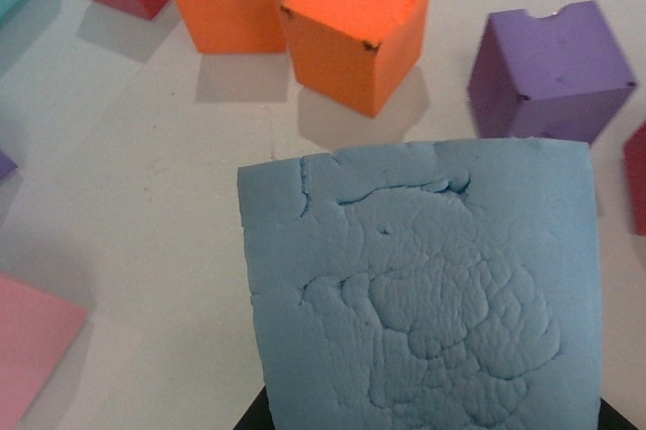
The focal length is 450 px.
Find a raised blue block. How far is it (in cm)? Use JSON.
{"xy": [425, 336], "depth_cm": 6.7}
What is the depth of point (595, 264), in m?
0.071
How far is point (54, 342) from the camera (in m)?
0.222
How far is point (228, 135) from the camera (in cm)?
28.5
